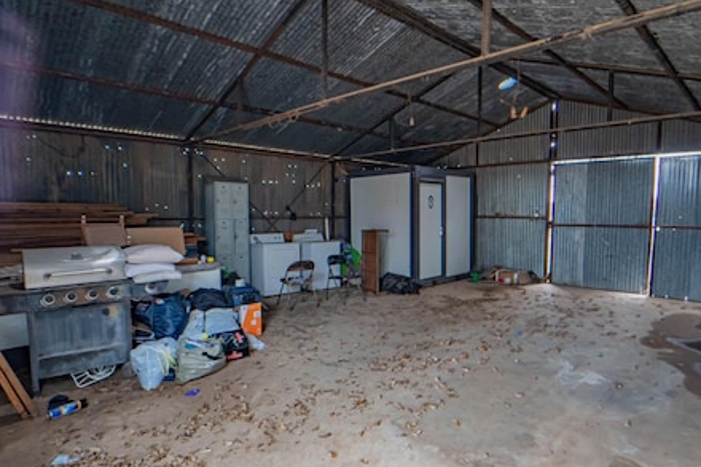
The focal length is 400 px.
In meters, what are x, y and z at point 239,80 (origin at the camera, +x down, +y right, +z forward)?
(-2.37, -1.70, 6.31)

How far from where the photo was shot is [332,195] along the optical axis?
34.2 feet

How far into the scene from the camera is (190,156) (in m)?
7.99

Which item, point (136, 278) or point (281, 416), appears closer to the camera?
point (281, 416)

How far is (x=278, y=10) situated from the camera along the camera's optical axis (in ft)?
16.4

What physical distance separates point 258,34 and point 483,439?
209 inches

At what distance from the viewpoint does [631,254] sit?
8.60 meters

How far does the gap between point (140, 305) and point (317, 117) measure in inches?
189

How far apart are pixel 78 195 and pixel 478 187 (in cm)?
913

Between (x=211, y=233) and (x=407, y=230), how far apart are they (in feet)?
13.5

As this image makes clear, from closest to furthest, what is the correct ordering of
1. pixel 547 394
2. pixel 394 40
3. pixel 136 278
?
1. pixel 547 394
2. pixel 136 278
3. pixel 394 40

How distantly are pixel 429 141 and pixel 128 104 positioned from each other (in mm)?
6891

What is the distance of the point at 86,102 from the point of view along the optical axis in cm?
602

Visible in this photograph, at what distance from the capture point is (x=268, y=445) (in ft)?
10.4

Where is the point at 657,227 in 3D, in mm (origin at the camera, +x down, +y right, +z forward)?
(-138, 6392, 8250)

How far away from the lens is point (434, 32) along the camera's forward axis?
5.79 meters

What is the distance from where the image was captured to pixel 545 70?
7.11m

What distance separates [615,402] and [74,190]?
25.7 ft

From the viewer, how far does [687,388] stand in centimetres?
406

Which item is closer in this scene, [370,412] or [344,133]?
[370,412]

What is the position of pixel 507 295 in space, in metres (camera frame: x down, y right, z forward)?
(1.32, 3.37, 8.55)

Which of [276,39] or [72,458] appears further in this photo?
[276,39]

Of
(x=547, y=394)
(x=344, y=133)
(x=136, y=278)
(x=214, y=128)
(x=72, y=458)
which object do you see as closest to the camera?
(x=72, y=458)
